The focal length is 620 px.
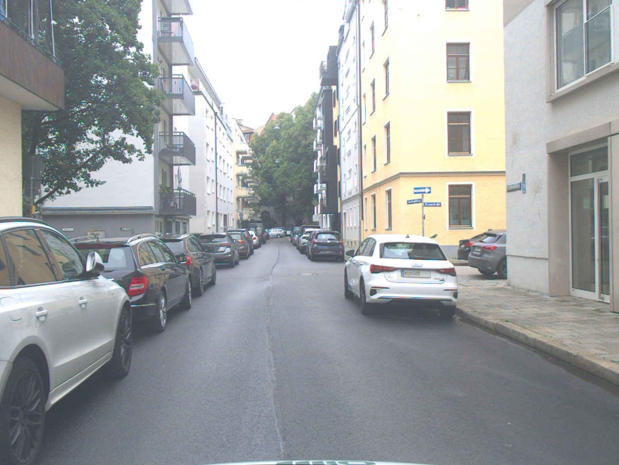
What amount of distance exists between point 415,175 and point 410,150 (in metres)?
1.15

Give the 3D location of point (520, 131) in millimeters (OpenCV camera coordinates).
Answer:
(5007, -2280, 14930)

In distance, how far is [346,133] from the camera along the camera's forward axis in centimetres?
5137

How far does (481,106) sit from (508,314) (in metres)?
20.7

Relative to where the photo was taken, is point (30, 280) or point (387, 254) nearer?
point (30, 280)

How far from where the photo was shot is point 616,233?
34.8 feet

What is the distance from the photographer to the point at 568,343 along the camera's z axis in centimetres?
808

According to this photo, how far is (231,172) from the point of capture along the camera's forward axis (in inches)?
2993

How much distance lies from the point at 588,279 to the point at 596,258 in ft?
2.63

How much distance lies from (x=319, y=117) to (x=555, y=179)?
60.1 m

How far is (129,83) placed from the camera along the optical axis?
17.1 metres

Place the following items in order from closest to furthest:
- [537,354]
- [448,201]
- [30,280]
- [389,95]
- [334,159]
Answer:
[30,280] < [537,354] < [448,201] < [389,95] < [334,159]

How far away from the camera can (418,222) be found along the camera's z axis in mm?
29776

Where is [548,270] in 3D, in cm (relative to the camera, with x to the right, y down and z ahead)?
(515, 78, 1363)

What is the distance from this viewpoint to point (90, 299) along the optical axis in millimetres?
5389

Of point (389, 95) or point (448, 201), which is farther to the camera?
point (389, 95)

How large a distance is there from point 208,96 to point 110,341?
53.3 meters

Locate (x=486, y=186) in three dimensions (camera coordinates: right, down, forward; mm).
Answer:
(8402, -2105, 29921)

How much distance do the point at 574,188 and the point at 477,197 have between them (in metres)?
17.2

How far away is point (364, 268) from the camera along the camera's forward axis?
38.8 feet

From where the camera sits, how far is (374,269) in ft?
37.0

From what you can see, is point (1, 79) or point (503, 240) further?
point (503, 240)

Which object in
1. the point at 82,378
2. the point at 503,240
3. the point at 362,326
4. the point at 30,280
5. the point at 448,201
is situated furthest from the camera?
the point at 448,201
